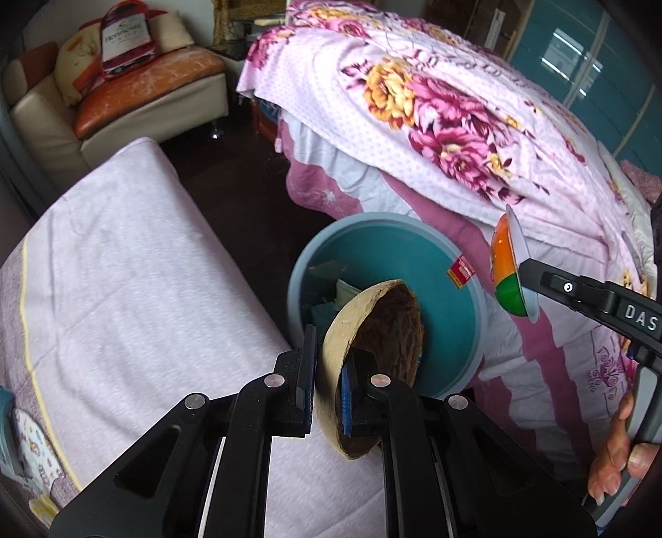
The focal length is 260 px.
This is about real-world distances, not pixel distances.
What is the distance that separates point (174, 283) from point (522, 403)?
59.7cm

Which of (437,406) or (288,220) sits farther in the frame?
(288,220)

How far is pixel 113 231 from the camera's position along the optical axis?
195 millimetres

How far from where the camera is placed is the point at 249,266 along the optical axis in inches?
31.18

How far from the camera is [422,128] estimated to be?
0.287m

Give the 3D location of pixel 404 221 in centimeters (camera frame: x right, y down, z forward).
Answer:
(10.1, -6.1, 30.6)

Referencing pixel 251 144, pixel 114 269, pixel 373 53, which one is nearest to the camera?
pixel 114 269

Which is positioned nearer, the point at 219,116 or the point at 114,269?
the point at 114,269

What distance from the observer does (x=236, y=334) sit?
0.170 m

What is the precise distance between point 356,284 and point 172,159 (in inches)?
41.89

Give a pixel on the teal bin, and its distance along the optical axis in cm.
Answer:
[459, 327], 29.8 cm

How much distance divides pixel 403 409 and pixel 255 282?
748mm

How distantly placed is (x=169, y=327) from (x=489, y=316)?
0.437 m

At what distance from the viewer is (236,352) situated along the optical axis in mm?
164

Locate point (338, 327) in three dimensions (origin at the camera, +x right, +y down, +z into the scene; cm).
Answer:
(0.6, 2.4, 10.3)

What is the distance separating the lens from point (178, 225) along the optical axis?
0.675ft

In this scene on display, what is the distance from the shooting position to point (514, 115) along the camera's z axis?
0.252m

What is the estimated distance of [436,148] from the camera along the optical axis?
27.9 cm
